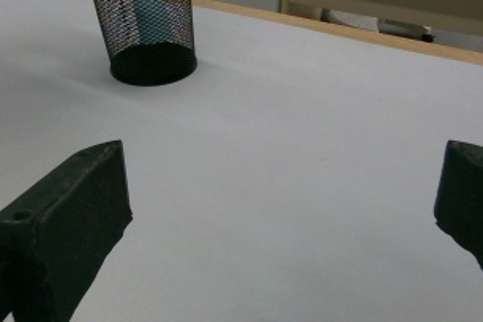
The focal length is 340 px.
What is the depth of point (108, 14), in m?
0.28
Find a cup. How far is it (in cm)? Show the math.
Position in the image: (146, 24)
Endpoints: (98, 16), (191, 13)
Apparent size = √((191 - 98)² + (16 - 13)²) = 93 px
True size ≈ 7.7 cm
Distance = focal length · true size / apparent size = 340 · 7.7 / 93 = 28.2 cm
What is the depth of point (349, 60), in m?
0.36
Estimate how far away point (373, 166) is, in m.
0.23
